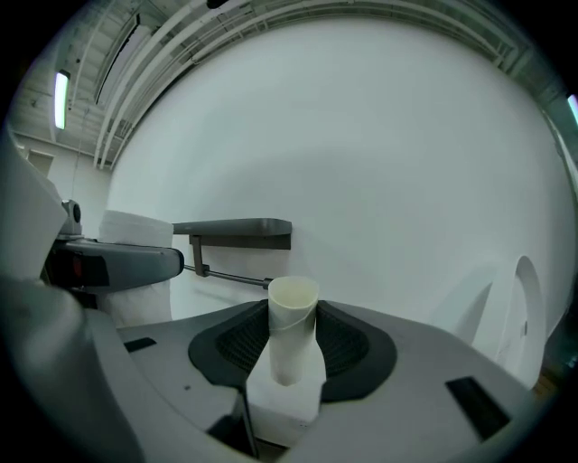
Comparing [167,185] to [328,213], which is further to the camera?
[167,185]

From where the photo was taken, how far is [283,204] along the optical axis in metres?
0.265

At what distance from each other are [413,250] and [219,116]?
0.672m

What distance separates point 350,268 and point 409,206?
15.5 centimetres

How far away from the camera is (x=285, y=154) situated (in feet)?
0.894

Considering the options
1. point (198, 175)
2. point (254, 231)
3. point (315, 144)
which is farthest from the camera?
point (198, 175)

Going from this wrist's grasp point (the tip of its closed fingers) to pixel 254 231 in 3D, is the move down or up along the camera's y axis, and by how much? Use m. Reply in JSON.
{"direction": "up", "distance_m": 0.054}

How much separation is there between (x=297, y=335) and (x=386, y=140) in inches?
13.75

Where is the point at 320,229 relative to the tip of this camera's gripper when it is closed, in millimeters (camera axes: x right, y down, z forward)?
(60, -59, 135)

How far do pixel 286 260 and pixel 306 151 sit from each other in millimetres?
226

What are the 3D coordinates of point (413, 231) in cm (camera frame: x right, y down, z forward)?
(21.6, -0.3, 19.3)

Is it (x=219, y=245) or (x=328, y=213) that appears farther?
(x=219, y=245)

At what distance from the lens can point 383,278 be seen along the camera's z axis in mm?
204

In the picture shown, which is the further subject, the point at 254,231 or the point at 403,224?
the point at 403,224

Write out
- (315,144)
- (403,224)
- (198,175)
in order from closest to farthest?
(403,224), (315,144), (198,175)

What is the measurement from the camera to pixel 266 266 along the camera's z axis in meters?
0.265

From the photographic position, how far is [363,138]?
226 millimetres

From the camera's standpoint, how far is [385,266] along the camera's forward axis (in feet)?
0.673

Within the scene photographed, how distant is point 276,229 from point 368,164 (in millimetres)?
212

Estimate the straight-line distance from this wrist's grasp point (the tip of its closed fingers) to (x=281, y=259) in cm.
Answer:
15.2

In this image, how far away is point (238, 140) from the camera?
320 mm

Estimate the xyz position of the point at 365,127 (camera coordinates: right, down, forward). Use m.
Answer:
(0.158, -0.223, 0.225)

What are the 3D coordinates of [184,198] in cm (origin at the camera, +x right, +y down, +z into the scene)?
(-33.3, -10.8, 36.2)

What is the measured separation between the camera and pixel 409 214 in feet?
0.644

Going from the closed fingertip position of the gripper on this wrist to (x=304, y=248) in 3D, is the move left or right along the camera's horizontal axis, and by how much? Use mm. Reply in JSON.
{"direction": "right", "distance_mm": 33}

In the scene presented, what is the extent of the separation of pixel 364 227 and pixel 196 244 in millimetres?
299

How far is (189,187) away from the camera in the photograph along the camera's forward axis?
14.17 inches
